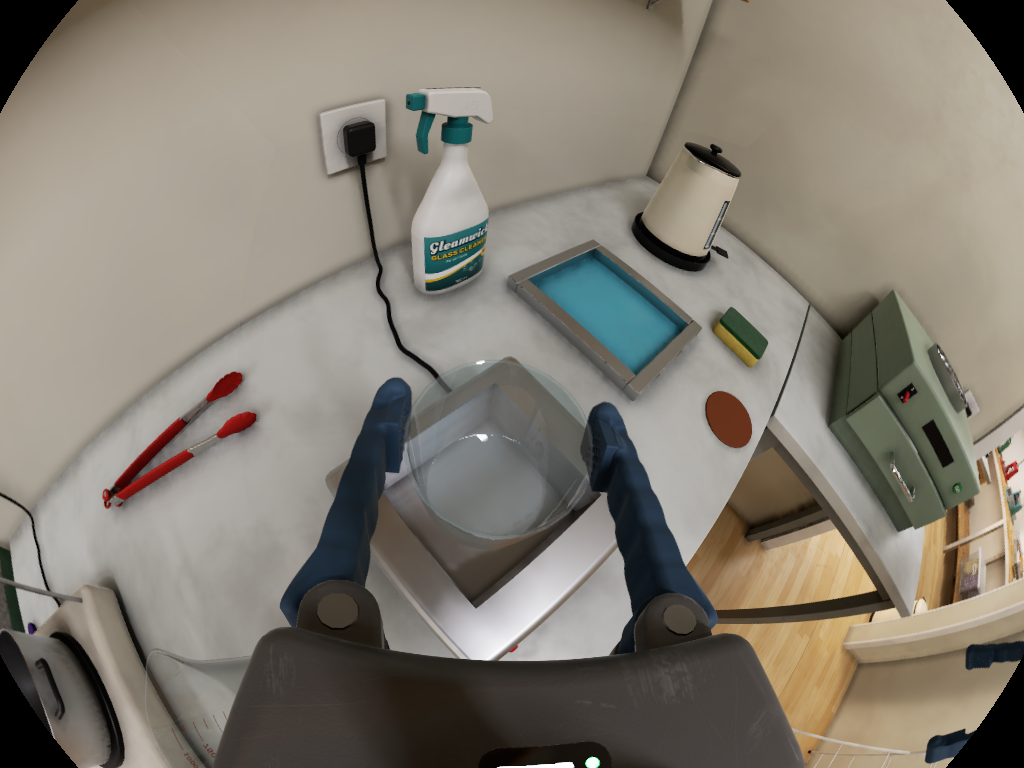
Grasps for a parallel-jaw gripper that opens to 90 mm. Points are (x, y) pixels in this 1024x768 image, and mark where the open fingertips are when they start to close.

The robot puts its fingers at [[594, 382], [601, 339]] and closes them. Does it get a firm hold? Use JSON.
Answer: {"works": true}

